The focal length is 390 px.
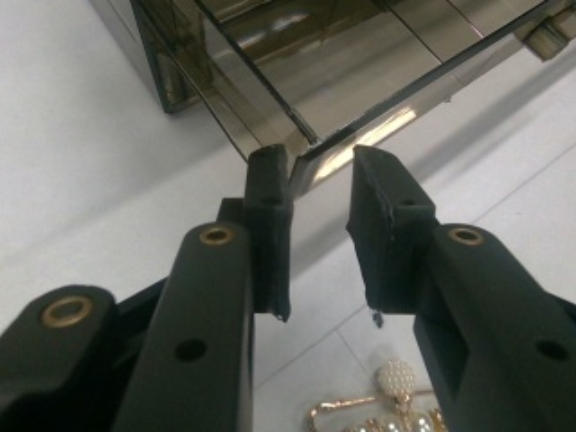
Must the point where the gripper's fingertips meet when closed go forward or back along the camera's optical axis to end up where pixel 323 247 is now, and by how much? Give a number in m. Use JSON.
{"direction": "forward", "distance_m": 0.040}

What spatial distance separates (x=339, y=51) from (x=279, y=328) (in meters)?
0.125

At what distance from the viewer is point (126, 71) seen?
0.161 meters

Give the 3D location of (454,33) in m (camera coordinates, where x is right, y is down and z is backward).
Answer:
(0.083, -0.091, -0.192)

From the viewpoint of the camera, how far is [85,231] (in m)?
0.138

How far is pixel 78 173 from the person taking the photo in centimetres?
14.4

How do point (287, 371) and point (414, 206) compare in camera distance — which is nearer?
point (414, 206)

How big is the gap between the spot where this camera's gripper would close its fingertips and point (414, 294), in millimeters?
38

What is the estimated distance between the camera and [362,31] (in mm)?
184

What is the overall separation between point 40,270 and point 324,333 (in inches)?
3.90

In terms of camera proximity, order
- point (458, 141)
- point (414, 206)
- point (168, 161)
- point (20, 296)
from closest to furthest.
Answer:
1. point (414, 206)
2. point (20, 296)
3. point (168, 161)
4. point (458, 141)

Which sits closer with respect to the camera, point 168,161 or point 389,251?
point 389,251

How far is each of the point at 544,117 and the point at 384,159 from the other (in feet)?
0.430

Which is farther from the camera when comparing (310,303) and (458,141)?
(458,141)

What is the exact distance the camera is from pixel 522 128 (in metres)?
0.179

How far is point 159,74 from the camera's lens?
129 mm

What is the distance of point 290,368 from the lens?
0.132 meters

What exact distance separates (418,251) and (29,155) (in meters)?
0.140

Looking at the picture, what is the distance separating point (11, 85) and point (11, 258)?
7.0 centimetres

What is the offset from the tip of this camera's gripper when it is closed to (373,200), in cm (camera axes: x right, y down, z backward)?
(1.3, 0.1, 1.8)

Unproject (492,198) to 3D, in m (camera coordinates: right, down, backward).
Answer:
(0.087, -0.007, -0.164)

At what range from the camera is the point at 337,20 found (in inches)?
6.99

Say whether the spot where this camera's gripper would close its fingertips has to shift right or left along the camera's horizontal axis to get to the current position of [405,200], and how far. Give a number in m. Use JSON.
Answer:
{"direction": "right", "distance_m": 0.019}

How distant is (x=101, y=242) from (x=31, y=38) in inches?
3.67

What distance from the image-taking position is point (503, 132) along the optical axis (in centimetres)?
17.6

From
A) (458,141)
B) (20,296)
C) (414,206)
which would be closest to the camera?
(414,206)

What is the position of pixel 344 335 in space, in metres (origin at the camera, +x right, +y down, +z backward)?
(0.020, 0.042, -0.138)
